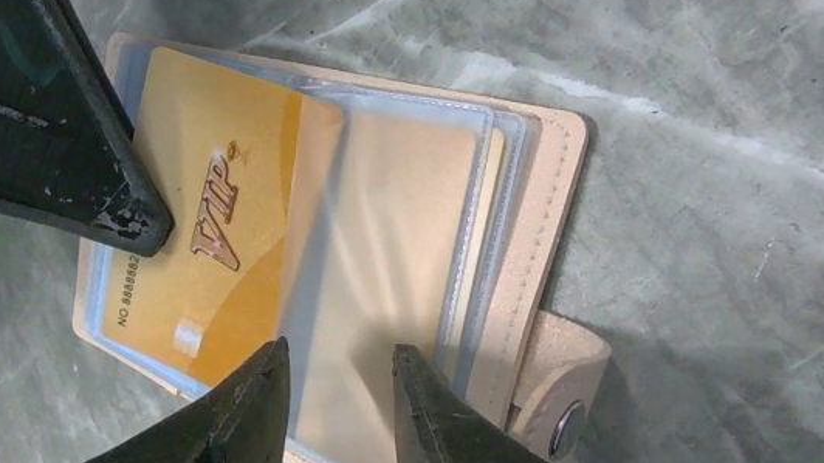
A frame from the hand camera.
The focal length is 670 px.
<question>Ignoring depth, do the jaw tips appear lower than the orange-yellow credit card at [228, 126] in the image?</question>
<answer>Yes</answer>
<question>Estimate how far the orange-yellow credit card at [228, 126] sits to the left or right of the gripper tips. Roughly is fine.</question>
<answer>Left by 3 centimeters</answer>
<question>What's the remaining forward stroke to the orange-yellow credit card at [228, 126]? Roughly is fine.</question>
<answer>6 centimeters</answer>
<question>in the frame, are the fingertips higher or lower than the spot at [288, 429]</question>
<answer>Higher</answer>
